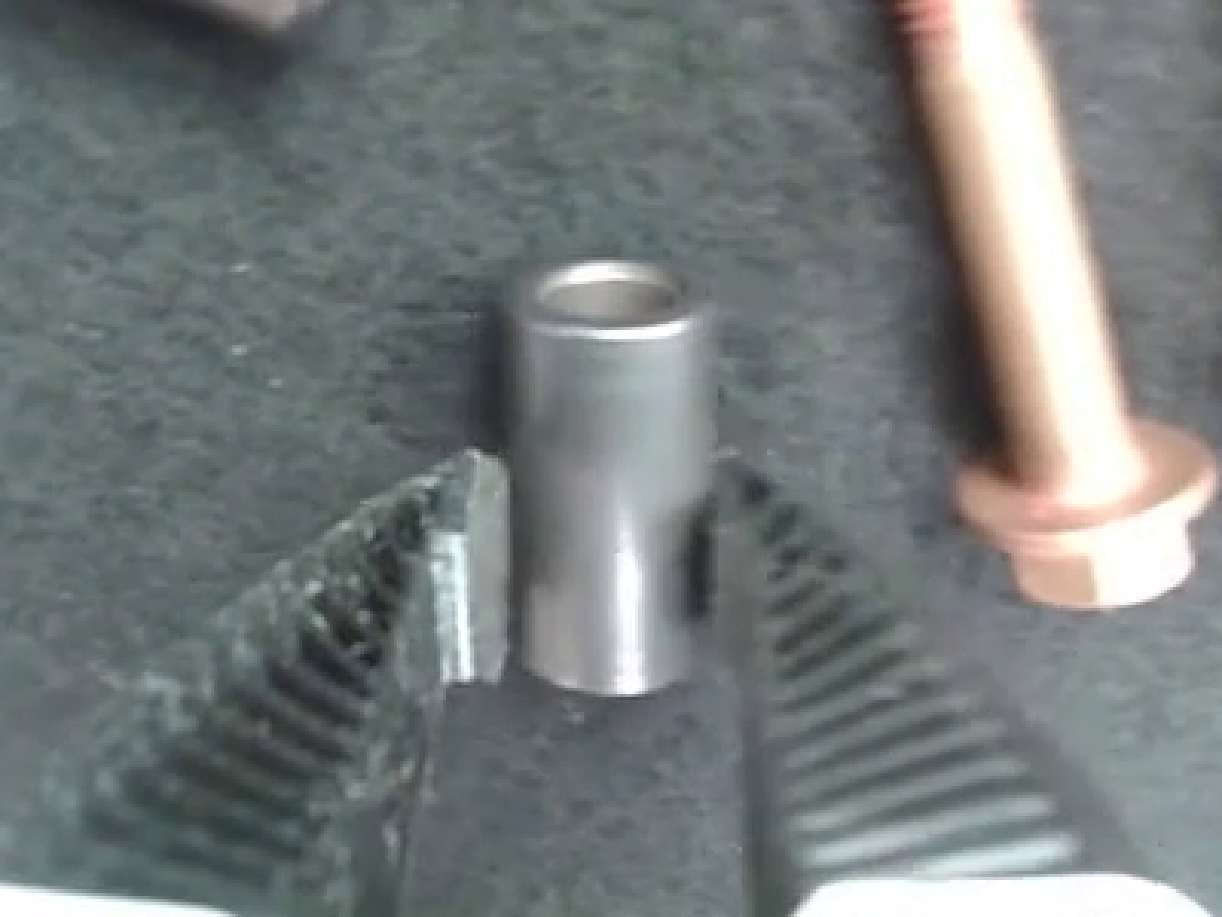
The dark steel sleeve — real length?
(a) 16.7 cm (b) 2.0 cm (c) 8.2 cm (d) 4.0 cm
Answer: (d) 4.0 cm
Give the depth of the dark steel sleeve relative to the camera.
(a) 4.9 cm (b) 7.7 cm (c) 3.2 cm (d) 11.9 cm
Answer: (d) 11.9 cm
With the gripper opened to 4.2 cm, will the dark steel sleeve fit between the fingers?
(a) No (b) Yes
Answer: (b) Yes
